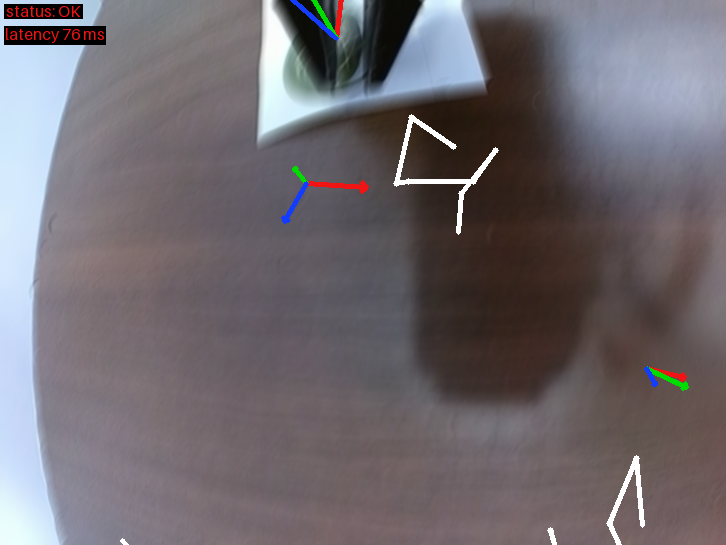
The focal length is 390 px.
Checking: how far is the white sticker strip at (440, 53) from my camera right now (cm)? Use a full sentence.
The z-distance from the camera to the white sticker strip at (440, 53) is 9.1 centimetres.
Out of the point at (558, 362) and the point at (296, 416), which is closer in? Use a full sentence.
Of the point at (558, 362) and the point at (296, 416), nearest the camera position is the point at (558, 362).
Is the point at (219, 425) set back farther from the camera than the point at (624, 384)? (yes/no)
Yes.
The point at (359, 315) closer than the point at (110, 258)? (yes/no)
Yes.
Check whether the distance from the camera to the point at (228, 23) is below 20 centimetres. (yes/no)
Yes.
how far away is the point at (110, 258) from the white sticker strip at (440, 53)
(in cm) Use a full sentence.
The straight-line distance between the white sticker strip at (440, 53) and the point at (110, 258) is 13.9 centimetres.
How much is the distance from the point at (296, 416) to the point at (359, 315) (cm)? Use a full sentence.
The point at (296, 416) and the point at (359, 315) sit about 3.2 centimetres from each other.
